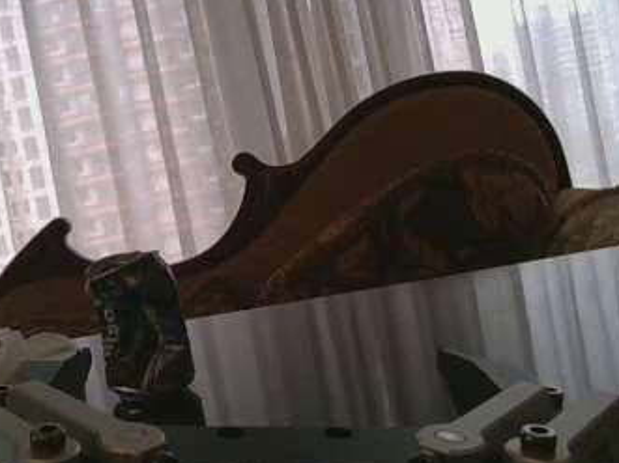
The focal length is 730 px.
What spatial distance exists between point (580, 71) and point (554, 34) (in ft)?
0.494

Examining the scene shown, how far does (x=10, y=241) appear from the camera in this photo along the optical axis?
2.549 metres

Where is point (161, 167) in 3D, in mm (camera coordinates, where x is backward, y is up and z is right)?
(-2523, 228, -520)

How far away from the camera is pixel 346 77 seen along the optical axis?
249.5cm

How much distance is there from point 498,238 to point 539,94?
1.040 metres

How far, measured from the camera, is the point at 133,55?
248.4 cm

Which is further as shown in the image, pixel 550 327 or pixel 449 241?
pixel 449 241

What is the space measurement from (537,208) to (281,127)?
3.581ft

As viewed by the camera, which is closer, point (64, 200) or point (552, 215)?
point (552, 215)

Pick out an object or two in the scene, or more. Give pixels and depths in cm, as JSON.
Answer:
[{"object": "can", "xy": [141, 323], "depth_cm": 48.6}]

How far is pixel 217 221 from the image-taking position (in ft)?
8.320

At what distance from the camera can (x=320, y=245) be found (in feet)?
5.664

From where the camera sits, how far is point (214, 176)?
99.51 inches

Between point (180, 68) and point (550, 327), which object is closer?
point (550, 327)

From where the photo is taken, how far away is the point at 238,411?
0.421m

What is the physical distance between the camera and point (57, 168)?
252.2 cm

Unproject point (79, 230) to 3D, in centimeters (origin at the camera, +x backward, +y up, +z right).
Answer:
(-253.3, 0.4, -81.8)

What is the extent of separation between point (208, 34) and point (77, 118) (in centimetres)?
54.9
